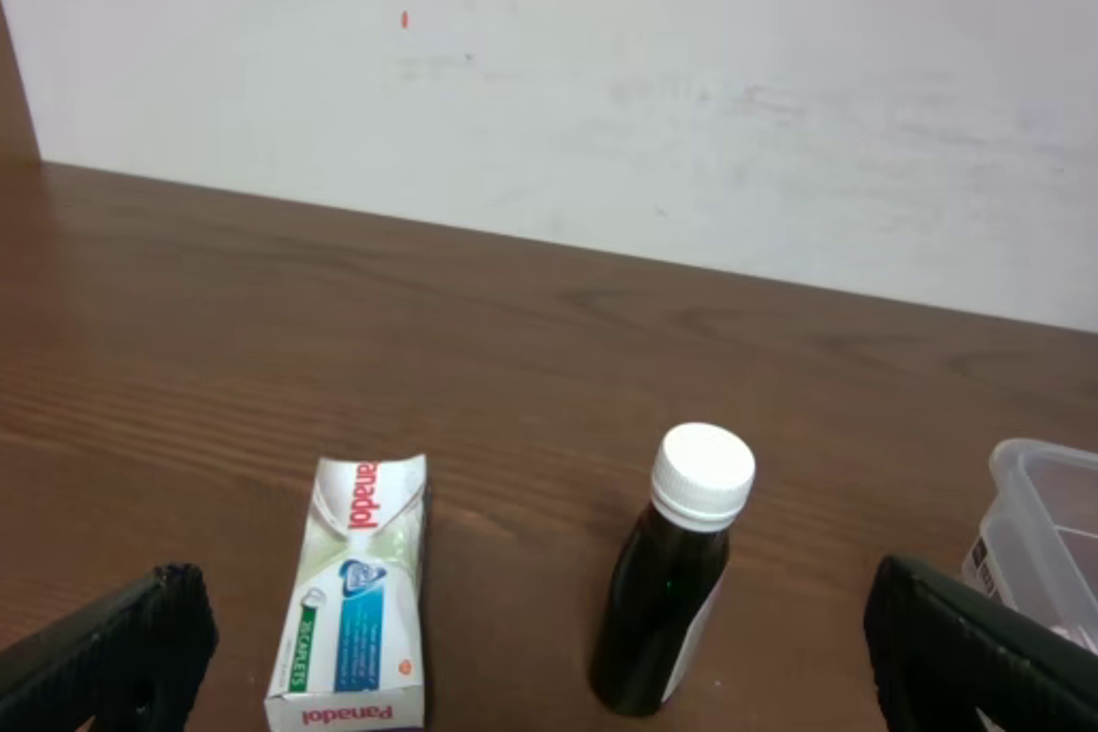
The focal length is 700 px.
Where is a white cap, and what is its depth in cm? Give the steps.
Pixel: (704, 462)
Edges: (685, 528), (718, 427)
Size in pixels = √((718 − 685)² + (528 − 427)²) = 106 px
Physical size ≈ 3.5 cm
Depth = focal length × physical size ÷ size in pixels = 700 × 3.5 ÷ 106 = 23.1 cm
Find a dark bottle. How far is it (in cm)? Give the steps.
Pixel: (672, 562)
Edges: (621, 555), (716, 586)
Size in pixels = √((716 − 621)² + (586 − 555)²) = 100 px
Physical size ≈ 3.2 cm
Depth = focal length × physical size ÷ size in pixels = 700 × 3.2 ÷ 100 = 22.4 cm
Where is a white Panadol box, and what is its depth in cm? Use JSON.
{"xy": [344, 688], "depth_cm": 22.4}
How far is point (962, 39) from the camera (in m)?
0.51
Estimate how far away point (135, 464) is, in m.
0.34
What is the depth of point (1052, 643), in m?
0.07
